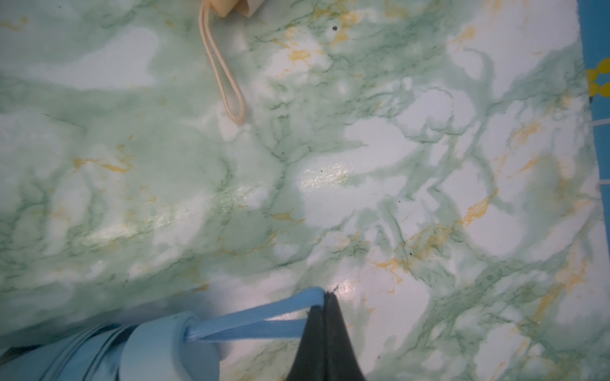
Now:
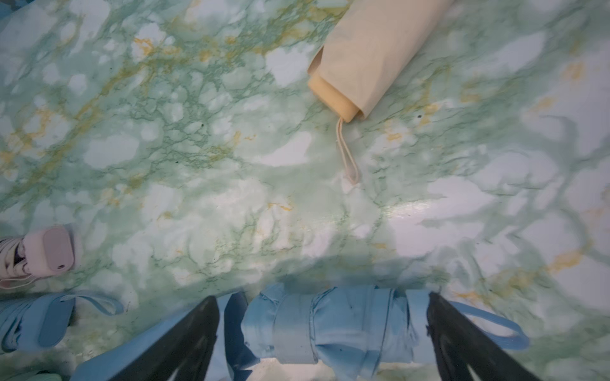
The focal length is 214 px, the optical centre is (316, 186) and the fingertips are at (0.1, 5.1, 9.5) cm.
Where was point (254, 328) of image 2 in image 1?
out of view
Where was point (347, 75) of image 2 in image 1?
out of view
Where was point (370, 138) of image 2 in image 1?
[264, 54]
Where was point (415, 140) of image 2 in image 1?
[329, 64]
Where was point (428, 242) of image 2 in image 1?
[345, 205]
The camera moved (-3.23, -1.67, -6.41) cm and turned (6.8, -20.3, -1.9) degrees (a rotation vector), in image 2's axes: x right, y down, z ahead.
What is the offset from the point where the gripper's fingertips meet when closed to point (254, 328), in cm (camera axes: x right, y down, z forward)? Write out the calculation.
In image 1: out of view, so can't triangulate
Depth by eye ~ 17.0 cm
Right of the camera ~ -5.0 cm
Down from the camera ~ 10.6 cm
From the fingertips = (right, down, depth) - fingertips = (-5.0, 10.6, 17.0) - (0.1, 5.1, 9.5) = (-5.1, 5.5, 7.5) cm
Between the fingers? no
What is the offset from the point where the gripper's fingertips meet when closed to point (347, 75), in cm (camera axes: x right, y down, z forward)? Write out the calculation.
In image 1: out of view, so can't triangulate
Depth by eye ~ 17.5 cm
Right of the camera ~ 2.5 cm
Down from the camera ~ -8.5 cm
From the fingertips = (right, down, depth) - fingertips = (2.5, -8.5, 17.5) - (0.1, 5.1, 9.5) = (2.4, -13.6, 8.0) cm
Between the fingers? no
